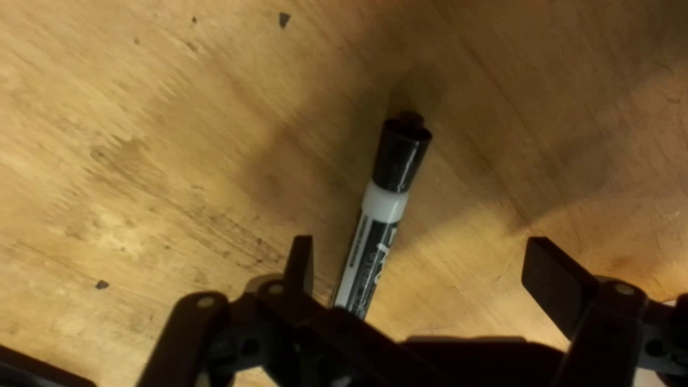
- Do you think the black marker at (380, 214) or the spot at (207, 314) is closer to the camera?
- the spot at (207, 314)
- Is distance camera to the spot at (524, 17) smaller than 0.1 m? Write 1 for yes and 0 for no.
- 0
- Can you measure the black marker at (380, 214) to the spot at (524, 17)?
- roughly 0.085 m
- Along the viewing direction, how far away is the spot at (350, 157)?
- roughly 0.157 m
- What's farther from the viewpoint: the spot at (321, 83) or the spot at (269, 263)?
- the spot at (269, 263)
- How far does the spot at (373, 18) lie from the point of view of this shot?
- roughly 0.130 m
